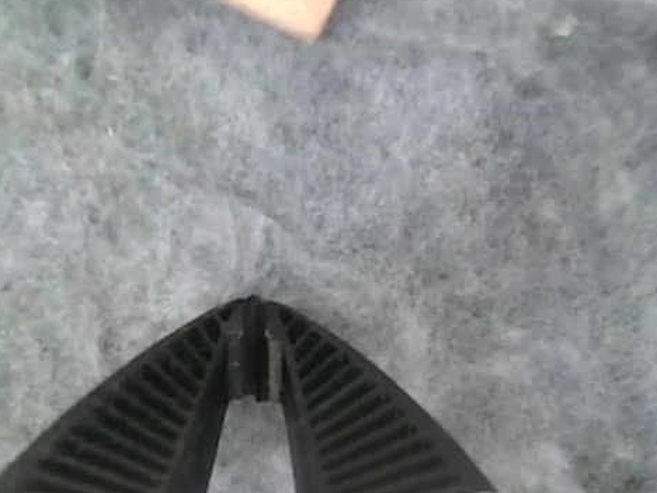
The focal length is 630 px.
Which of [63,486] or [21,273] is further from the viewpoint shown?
[21,273]

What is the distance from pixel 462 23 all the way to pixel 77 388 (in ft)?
0.316

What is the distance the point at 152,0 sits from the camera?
0.102 metres

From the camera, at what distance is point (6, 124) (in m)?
0.104

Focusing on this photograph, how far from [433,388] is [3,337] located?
0.269 ft

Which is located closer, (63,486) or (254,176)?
(63,486)

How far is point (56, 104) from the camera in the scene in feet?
0.342

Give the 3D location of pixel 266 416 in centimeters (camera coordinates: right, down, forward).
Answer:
(-1.2, 3.3, 12.6)

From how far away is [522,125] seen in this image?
11.7 centimetres

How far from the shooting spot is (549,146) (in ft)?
0.390

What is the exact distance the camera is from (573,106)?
0.384 ft

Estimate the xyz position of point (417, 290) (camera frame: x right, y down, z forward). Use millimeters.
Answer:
(17, 8, 123)

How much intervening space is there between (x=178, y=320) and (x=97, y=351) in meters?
0.016

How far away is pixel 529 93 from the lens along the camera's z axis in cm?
11.5

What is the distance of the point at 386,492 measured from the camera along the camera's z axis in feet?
0.278

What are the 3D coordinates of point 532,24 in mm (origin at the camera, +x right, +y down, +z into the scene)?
(36, -39, 111)

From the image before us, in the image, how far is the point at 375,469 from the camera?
3.45 inches

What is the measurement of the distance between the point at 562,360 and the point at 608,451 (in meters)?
0.025

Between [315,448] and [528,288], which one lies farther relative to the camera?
[528,288]

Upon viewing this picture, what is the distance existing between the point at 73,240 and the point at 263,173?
0.036m

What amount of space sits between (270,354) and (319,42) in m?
0.055
